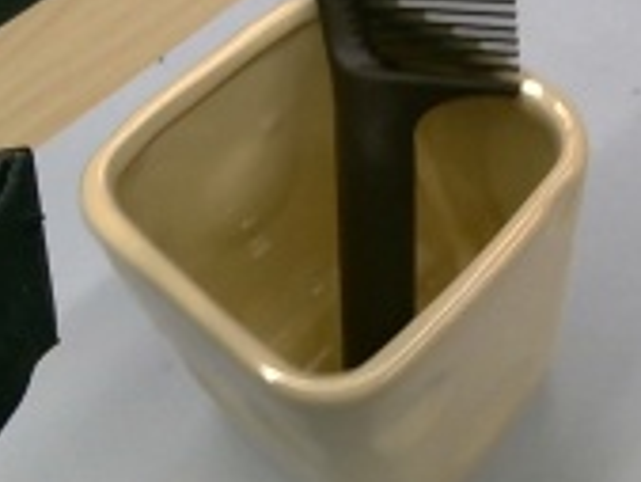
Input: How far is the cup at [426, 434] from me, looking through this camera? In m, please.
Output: 0.165 meters
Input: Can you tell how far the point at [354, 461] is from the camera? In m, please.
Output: 0.162 meters
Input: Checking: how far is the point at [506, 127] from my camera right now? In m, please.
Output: 0.176 meters
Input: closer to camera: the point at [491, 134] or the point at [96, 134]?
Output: The point at [491, 134]
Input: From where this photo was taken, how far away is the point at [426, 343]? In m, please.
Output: 0.138 meters
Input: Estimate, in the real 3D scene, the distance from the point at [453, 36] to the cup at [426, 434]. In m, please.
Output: 0.082 meters
